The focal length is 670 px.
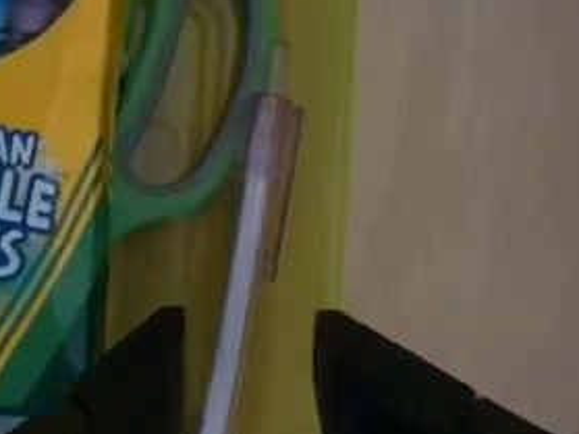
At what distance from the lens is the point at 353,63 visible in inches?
7.07

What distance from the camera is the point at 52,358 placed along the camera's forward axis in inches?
4.67

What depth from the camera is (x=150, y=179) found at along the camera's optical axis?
161mm

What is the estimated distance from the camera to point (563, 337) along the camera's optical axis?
0.630ft

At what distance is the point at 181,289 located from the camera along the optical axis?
16.2 cm

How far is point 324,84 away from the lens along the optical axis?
0.580 ft

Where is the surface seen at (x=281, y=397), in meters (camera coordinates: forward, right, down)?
(0.168, -0.003, 0.045)

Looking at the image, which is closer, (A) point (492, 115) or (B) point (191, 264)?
(B) point (191, 264)

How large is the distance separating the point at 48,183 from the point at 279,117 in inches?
2.49

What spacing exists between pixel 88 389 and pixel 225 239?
94 mm

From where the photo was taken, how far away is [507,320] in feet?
0.617

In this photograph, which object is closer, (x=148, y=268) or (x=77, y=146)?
(x=77, y=146)

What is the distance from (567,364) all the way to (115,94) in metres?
0.141

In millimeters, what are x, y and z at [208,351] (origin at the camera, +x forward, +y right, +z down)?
(162, -20, 33)

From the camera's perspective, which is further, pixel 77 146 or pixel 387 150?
pixel 387 150

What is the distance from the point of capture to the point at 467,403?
7.5 centimetres

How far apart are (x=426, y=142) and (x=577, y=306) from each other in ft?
0.203
